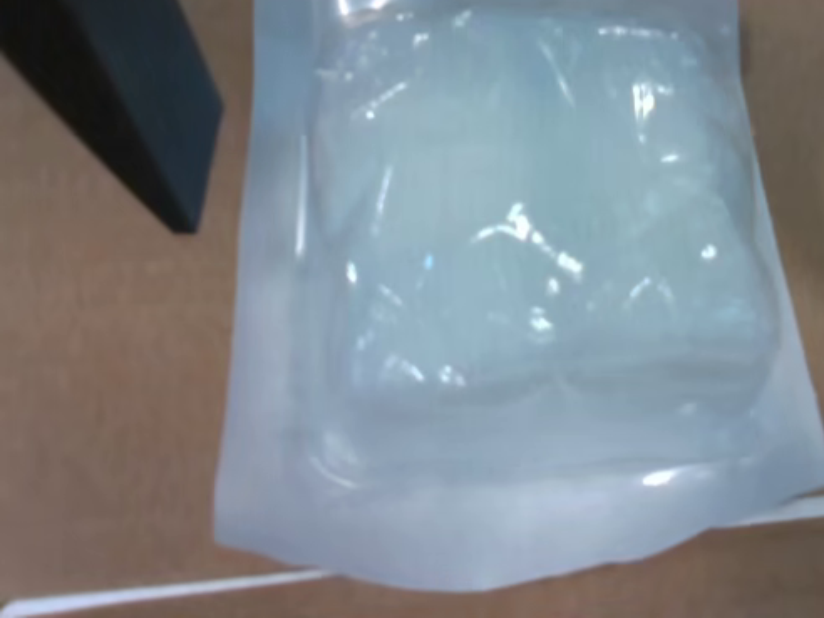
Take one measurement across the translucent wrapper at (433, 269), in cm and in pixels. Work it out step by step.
Actual size ≈ 6.9 cm
Edge pixels: (240, 279), (775, 254)
Apparent size = √((775 - 240)² + (279 - 254)²) = 536 px
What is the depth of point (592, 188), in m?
0.11
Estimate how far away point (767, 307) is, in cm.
10.6
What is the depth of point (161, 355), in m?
0.13
